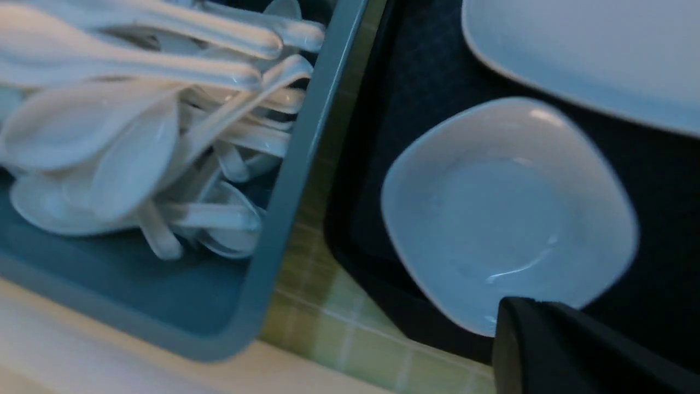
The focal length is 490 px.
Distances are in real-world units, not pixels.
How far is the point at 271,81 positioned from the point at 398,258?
5.28 inches

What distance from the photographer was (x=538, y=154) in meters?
0.292

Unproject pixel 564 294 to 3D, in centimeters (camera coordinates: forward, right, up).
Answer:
(27.4, 11.7, -5.1)

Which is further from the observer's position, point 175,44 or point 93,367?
point 93,367

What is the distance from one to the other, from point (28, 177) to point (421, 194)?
231 mm

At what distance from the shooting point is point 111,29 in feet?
0.895

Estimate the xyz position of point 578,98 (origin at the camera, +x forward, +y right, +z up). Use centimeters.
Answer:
(28.6, 13.0, 6.0)

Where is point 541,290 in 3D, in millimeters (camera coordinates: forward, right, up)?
(281, 107, -49)

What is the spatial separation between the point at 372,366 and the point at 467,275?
0.093 meters

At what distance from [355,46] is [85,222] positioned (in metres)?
0.195

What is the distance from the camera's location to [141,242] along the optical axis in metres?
0.315

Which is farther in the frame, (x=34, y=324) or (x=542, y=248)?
(x=34, y=324)

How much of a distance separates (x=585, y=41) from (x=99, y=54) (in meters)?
0.274

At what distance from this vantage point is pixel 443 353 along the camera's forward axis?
1.039 feet

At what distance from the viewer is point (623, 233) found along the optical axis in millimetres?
268

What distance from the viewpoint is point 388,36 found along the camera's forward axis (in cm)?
31.3

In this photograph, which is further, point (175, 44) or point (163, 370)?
point (163, 370)

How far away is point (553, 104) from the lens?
29.4 centimetres

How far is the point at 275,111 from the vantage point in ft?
0.907

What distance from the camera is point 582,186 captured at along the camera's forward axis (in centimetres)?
28.3

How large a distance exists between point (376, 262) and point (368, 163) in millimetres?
64
